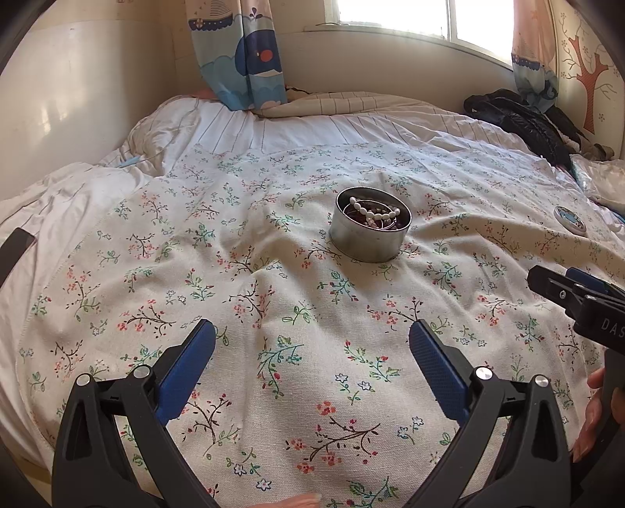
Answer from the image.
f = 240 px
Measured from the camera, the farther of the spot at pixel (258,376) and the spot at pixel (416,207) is the spot at pixel (416,207).
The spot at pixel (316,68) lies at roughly 858 millimeters from the camera.
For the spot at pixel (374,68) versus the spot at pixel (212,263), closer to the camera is the spot at pixel (212,263).
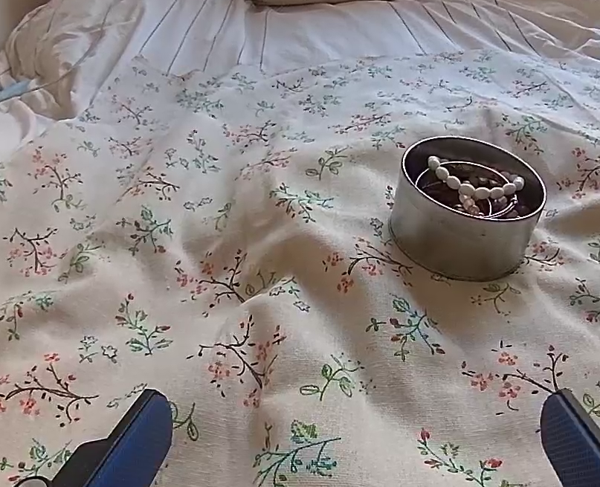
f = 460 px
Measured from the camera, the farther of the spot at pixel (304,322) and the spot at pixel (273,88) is the spot at pixel (273,88).
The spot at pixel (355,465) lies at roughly 162 millimeters from the camera.
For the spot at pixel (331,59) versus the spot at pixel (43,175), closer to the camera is the spot at pixel (43,175).
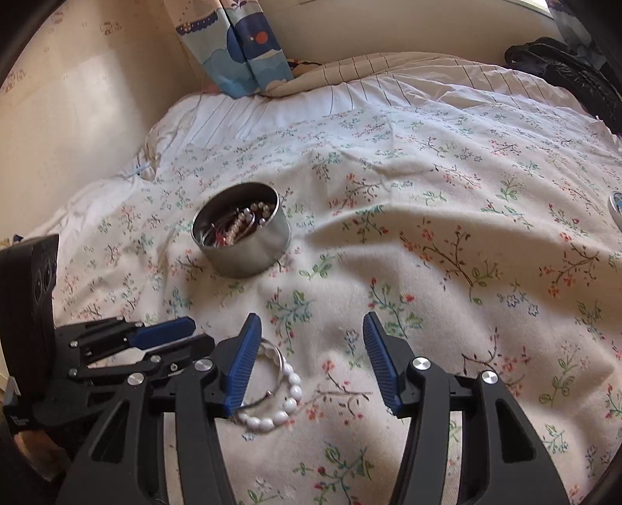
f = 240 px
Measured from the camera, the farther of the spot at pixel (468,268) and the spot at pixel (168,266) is the spot at pixel (168,266).
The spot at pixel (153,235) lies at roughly 344 millimeters from the camera.
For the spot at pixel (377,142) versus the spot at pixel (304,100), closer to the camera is the spot at pixel (377,142).
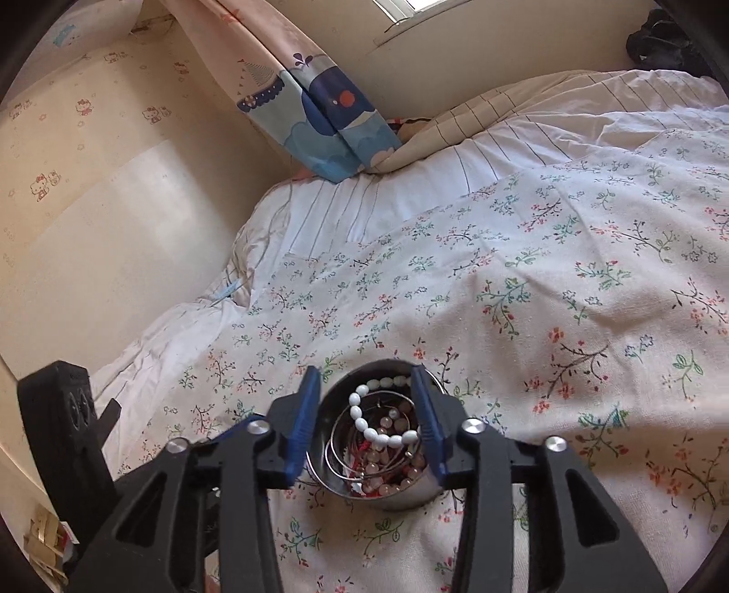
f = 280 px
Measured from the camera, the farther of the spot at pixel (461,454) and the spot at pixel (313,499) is the spot at pixel (313,499).
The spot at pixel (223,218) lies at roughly 869 millimeters from the camera.
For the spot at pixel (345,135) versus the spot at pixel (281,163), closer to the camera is the spot at pixel (345,135).
